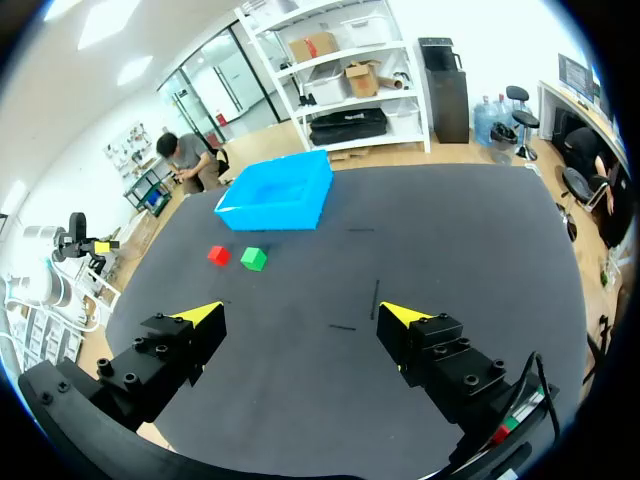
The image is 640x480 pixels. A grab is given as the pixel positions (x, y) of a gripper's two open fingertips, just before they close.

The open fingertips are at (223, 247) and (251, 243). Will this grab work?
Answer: No

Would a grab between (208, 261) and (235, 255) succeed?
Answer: Yes

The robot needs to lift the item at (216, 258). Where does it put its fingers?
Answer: [[212, 267], [229, 247]]

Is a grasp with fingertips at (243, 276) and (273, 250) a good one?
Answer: Yes

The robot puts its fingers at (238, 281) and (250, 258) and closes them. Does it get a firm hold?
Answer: No

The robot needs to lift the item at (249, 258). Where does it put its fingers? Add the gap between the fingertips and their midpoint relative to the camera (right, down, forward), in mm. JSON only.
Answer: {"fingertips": [[250, 275], [264, 249]], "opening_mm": 57, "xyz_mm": [-94, 53, 378]}

